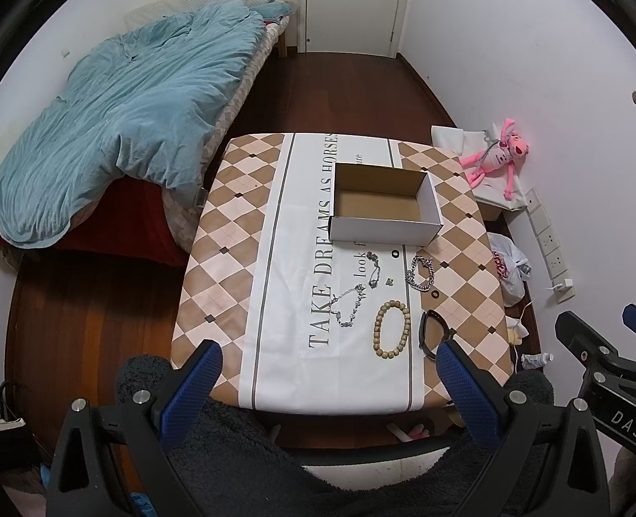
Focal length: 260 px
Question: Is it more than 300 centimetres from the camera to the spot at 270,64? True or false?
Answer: false

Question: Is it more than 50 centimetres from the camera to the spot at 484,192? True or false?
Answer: true

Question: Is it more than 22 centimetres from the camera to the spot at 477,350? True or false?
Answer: true

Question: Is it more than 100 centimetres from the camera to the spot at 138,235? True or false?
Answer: false

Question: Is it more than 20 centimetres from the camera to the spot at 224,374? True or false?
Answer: true

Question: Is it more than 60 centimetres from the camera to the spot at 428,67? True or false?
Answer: true

